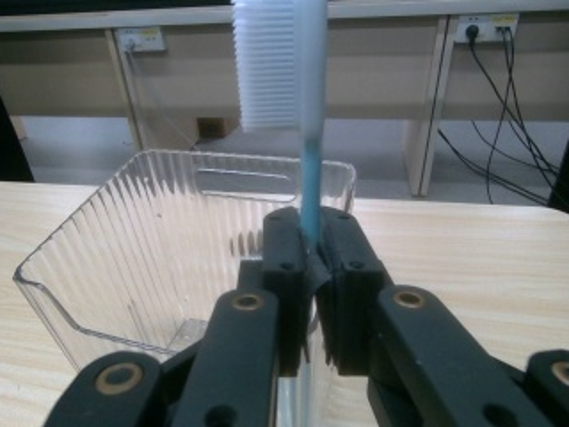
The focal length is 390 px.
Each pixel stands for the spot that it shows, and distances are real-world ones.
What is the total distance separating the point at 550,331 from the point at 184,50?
141.0 cm

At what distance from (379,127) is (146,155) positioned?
2172 mm

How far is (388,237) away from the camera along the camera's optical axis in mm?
316

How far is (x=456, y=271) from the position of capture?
27.9 cm

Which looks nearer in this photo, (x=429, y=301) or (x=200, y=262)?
(x=429, y=301)

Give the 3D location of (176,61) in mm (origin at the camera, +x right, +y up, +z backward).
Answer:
(-394, 556, -1397)

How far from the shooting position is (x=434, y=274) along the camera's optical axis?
0.910ft

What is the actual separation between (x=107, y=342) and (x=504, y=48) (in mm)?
1453

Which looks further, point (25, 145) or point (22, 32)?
point (25, 145)

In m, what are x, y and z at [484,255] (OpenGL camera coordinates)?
(0.149, -0.031, -0.293)

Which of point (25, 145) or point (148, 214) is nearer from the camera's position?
point (148, 214)

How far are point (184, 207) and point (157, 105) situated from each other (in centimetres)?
144.4

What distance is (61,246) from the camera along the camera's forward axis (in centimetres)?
14.8

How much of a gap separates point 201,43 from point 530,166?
4.936 ft

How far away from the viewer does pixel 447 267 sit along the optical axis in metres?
0.283

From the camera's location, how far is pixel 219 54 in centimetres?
136.1

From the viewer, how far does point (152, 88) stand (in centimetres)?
147.1

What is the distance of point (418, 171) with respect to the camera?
1.564 metres

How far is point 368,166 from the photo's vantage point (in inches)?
72.55

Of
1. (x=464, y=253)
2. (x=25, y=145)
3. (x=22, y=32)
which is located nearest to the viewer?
(x=464, y=253)

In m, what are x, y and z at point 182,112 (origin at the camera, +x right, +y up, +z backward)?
(-0.405, 0.397, -1.513)

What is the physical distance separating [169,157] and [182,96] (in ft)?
4.564

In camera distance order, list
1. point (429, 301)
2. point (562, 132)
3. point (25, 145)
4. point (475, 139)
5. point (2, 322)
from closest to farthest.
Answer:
point (429, 301)
point (2, 322)
point (562, 132)
point (475, 139)
point (25, 145)
